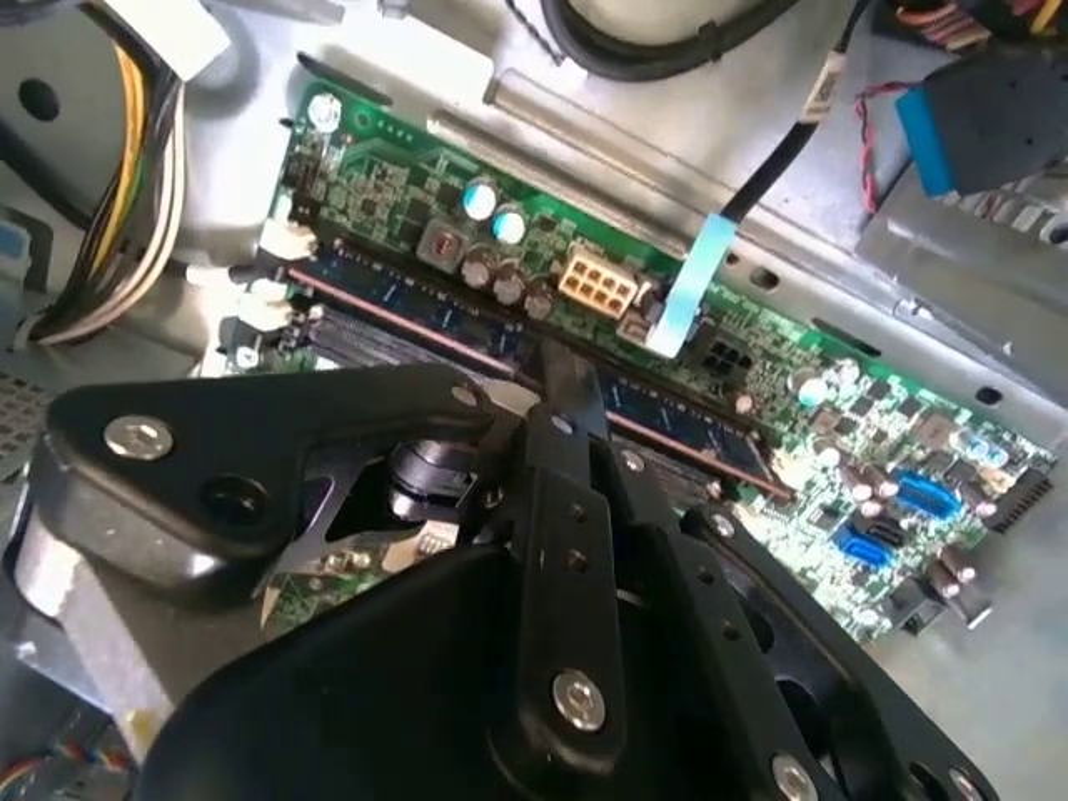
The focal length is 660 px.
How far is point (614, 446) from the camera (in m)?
0.12
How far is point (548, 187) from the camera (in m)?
0.17
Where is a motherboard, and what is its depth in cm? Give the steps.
Location: (870, 479)
Opposite edges: (274, 206), (968, 561)
Size in the image = √((968 - 274)² + (561 - 206)²) = 780 px
Actual size ≈ 23.7 cm
Depth = focal length · actual size / size in the image = 660 · 23.7 / 780 = 20.1 cm
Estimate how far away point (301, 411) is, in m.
0.09
